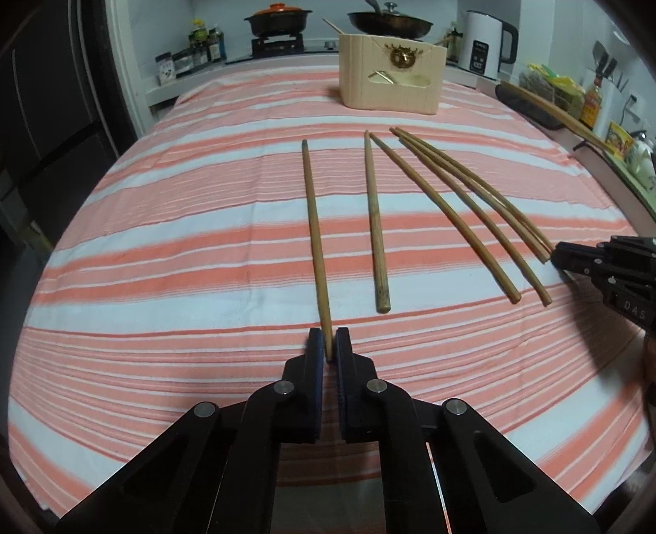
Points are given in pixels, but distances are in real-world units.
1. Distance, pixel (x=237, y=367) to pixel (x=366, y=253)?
102 millimeters.
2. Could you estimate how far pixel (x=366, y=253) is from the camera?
162 millimeters.
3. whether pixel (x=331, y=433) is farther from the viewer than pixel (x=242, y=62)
No.
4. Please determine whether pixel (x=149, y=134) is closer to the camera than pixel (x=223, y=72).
Yes.
